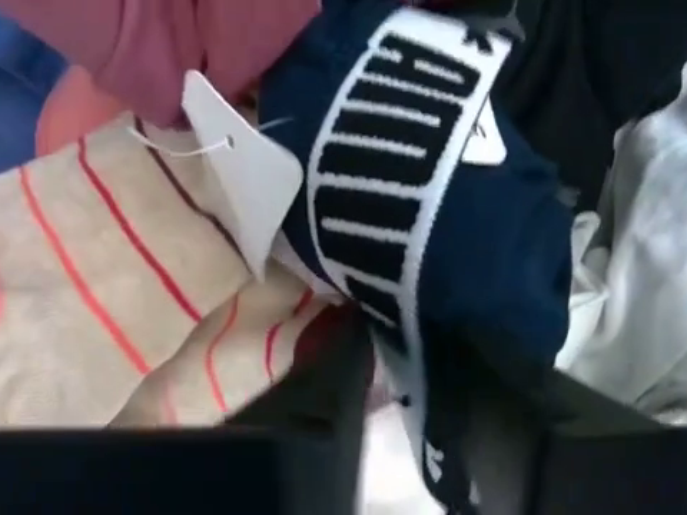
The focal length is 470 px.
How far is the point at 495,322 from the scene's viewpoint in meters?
0.096

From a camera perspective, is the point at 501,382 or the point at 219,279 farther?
the point at 219,279

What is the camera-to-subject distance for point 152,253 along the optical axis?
122 millimetres

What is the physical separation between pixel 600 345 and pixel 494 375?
0.162 m

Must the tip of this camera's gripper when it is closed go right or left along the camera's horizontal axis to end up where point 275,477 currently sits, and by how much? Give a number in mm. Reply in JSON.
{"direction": "left", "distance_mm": 20}

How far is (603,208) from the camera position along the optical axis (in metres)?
0.215

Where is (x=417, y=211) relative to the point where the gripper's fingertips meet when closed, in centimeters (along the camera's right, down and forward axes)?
(-0.2, -2.6, -2.5)

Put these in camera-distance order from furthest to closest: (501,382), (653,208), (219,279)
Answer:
(653,208) > (219,279) > (501,382)

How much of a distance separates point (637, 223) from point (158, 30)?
0.201 metres

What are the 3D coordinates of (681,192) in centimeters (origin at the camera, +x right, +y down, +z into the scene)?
(14.6, -2.8, 19.3)

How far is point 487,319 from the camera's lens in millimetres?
95

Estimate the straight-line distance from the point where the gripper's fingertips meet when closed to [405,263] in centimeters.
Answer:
2.8

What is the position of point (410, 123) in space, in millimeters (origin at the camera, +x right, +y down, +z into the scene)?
(12, -24, 83)

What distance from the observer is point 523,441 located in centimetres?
6.3

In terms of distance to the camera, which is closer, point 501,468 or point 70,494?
point 70,494

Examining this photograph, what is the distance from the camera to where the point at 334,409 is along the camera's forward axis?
62 mm

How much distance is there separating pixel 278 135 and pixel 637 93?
174mm

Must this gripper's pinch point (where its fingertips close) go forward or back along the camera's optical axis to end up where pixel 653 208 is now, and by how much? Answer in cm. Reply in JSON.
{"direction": "forward", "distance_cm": 9.1}

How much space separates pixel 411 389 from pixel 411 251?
34 mm

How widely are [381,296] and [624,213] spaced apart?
171 mm

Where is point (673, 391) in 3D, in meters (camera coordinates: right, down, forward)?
(0.135, 0.055, 0.183)

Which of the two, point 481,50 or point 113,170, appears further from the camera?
point 113,170

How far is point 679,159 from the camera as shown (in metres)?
0.205

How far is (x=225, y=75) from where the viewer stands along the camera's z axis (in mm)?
100

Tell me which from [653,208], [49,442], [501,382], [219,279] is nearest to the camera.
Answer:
[49,442]

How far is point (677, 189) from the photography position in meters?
0.196
